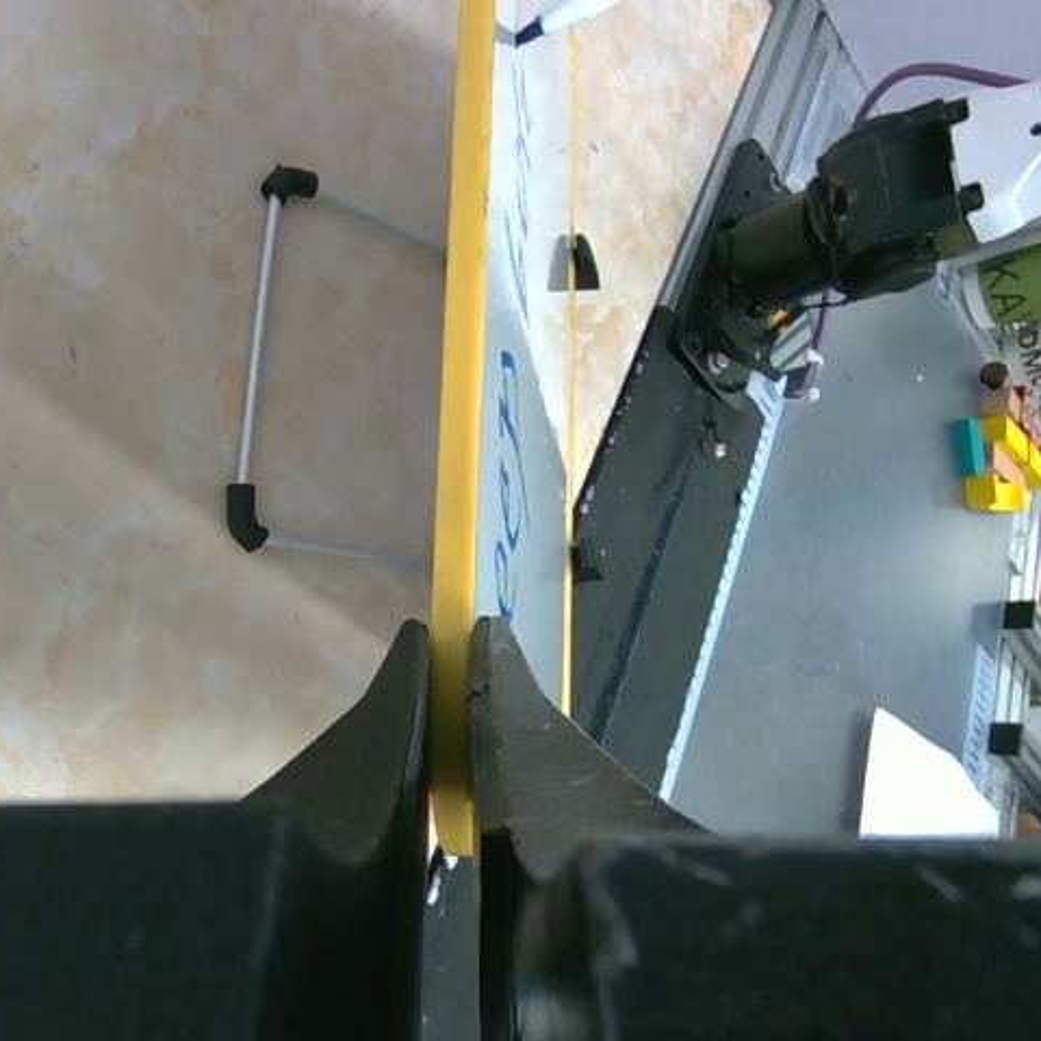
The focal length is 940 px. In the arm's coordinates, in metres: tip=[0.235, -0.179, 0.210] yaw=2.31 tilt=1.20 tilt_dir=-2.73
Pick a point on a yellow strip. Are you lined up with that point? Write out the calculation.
Yellow strip: pixel (469, 207)
Going straight down, the gripper lands at: (66, 680)
Offset right in the picture: about -0.004 m
Offset up in the picture: about 0.071 m
Picture right, in the arm's axes = (cos(yaw), sin(yaw)) = (cos(2.31), sin(2.31)) = (-0.674, 0.739)
Picture up, in the arm's axes = (-sin(yaw), cos(yaw)) = (-0.739, -0.674)
Move = offset right * picture right + offset up * picture up = -0.004 * (-0.674, 0.739) + 0.071 * (-0.739, -0.674) = (-0.050, -0.051) m
Goal = tip + move = (0.235, -0.179) + (-0.050, -0.051) = (0.185, -0.230) m
Distance to move = sqrt((-0.050)^2 + (-0.051)^2) = 0.071 m
Lined up (within 0.02 m)? 0.071 >= 0.02, so no
